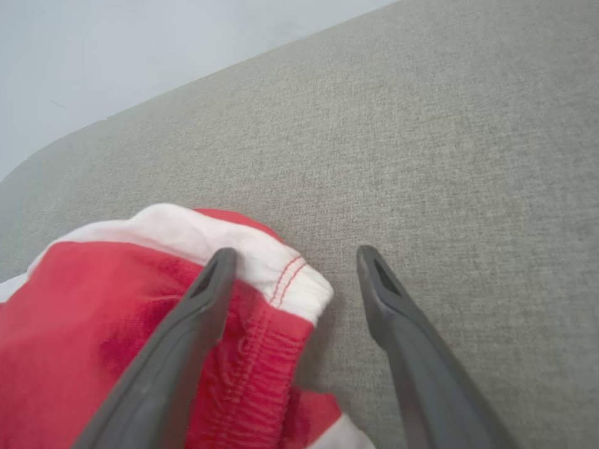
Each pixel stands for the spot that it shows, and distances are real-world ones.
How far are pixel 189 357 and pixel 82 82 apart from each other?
0.68 m

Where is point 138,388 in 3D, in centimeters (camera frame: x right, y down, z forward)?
(-3.2, 3.3, 5.9)

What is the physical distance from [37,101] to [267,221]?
72.7 centimetres

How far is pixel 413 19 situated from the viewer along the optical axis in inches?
8.61

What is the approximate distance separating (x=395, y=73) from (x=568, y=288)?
0.471ft

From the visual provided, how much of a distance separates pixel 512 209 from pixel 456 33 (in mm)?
133

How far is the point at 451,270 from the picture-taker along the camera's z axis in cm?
10.2

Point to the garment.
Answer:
(62, 323)

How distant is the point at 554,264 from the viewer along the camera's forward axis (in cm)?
9.0

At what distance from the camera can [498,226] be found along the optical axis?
0.341 ft

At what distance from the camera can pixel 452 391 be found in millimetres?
57

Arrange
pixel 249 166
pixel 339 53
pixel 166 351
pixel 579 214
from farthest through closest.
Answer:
1. pixel 339 53
2. pixel 249 166
3. pixel 579 214
4. pixel 166 351

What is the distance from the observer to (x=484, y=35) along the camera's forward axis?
0.556ft

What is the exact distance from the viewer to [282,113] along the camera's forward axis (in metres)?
0.20

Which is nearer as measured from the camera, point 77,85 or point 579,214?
point 579,214

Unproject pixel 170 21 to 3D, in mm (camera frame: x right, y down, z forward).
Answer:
(-190, -298, 470)

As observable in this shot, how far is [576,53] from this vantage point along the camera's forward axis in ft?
0.44

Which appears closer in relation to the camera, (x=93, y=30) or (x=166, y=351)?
(x=166, y=351)
